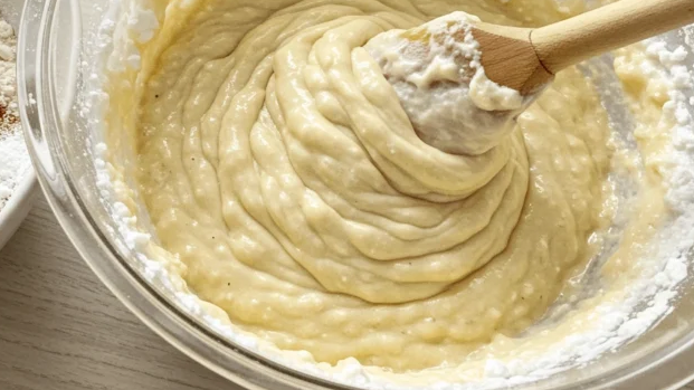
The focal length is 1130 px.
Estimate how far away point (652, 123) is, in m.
0.407
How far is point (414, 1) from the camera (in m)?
0.436
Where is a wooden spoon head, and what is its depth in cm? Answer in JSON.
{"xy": [511, 58], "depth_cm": 35.8}
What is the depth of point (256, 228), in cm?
38.7
